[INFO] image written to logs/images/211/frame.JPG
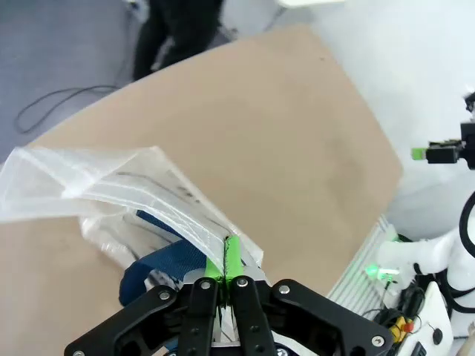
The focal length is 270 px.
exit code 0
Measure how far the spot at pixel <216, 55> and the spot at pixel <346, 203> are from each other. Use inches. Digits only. 18.2
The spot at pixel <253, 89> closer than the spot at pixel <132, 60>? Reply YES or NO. YES
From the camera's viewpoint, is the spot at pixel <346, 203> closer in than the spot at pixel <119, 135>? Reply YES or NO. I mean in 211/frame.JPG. NO
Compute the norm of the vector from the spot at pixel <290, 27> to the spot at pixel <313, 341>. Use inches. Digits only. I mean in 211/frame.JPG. 31.3
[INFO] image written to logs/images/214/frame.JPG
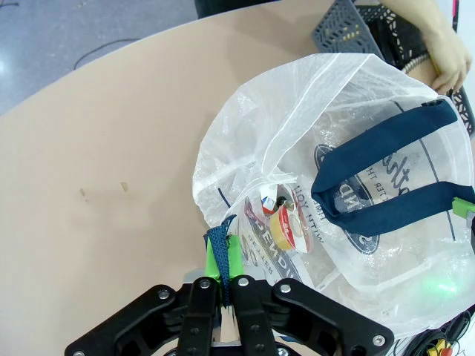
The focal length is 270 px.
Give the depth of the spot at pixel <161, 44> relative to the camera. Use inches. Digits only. 13.7
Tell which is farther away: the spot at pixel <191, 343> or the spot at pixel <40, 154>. spot at pixel <40, 154>
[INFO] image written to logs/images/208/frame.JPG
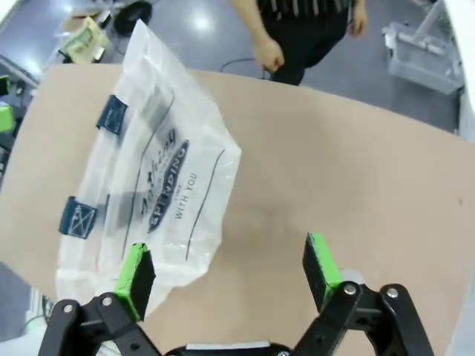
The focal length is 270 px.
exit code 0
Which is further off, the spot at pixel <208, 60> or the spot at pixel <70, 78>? spot at pixel <208, 60>
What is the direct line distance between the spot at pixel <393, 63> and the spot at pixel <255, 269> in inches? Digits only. 63.6
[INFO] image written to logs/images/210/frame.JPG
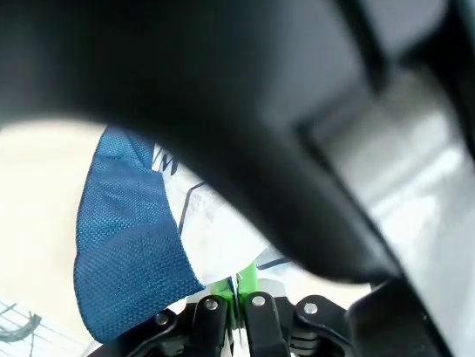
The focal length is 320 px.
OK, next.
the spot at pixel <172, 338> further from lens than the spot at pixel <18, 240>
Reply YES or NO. NO
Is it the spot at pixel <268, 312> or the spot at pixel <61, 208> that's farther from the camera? spot at pixel <61, 208>
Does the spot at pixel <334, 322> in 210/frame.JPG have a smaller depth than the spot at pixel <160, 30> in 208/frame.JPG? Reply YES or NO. YES
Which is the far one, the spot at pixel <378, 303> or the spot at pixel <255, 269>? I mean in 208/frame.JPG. spot at pixel <255, 269>
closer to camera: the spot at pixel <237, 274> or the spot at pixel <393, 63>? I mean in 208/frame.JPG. spot at pixel <237, 274>
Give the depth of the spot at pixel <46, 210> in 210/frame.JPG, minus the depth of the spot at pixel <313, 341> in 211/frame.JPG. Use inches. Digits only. 8.3
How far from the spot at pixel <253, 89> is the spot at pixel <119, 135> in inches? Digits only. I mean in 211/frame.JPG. 12.0
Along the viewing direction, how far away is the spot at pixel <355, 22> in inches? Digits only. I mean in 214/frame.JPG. 11.3
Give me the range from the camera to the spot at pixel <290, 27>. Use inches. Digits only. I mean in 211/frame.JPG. 27.0
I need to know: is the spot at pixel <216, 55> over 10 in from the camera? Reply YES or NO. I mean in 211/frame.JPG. YES
